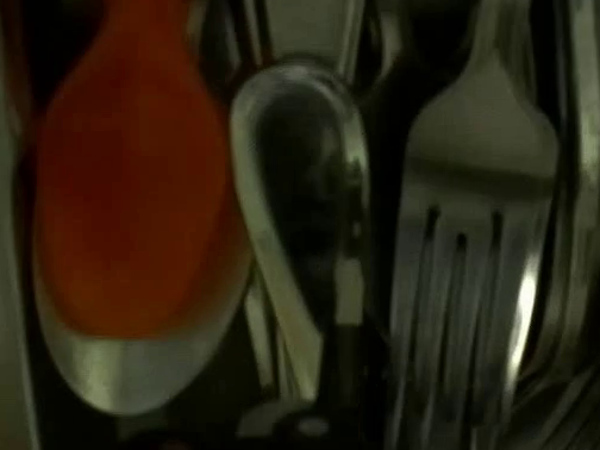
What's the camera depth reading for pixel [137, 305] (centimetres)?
16.1 cm
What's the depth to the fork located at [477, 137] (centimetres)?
16.2 cm
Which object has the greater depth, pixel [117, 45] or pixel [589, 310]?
pixel [589, 310]
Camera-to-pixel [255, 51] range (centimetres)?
15.5 cm
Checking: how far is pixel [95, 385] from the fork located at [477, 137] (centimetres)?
8.5 cm
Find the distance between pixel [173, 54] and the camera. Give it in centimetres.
15.0 cm
